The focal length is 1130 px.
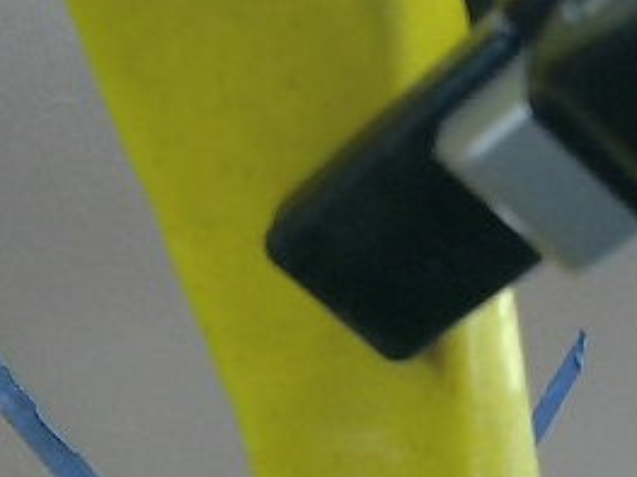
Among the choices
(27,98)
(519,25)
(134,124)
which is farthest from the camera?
(27,98)

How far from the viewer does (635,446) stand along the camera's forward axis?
20.09 inches

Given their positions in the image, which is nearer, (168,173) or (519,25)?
(519,25)

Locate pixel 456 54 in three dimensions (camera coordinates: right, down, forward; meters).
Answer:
(0.014, -0.018, 0.109)

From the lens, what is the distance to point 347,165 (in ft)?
0.371

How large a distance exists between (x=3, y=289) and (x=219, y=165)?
0.241 m

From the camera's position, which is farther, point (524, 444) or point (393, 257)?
point (524, 444)

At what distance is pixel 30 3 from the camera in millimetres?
371

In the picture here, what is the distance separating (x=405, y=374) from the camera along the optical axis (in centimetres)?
13.1

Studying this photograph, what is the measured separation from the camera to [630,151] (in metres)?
0.084

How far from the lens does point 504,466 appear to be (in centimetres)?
13.9

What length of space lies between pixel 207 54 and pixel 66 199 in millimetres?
257

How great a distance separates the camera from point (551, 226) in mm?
100

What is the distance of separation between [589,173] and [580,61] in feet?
0.051

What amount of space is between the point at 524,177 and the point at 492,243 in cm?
1.6

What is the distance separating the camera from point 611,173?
0.094 m

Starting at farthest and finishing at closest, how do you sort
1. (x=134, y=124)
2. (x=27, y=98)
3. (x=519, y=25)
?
1. (x=27, y=98)
2. (x=134, y=124)
3. (x=519, y=25)

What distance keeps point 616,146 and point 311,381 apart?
5.9 centimetres

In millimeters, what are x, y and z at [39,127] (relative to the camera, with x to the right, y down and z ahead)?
(-90, -36, 365)

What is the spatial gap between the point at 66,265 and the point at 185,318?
0.046 meters

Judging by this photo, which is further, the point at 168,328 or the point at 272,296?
the point at 168,328

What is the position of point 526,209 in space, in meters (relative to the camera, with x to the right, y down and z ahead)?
(0.018, -0.003, 0.099)

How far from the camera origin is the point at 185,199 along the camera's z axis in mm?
126
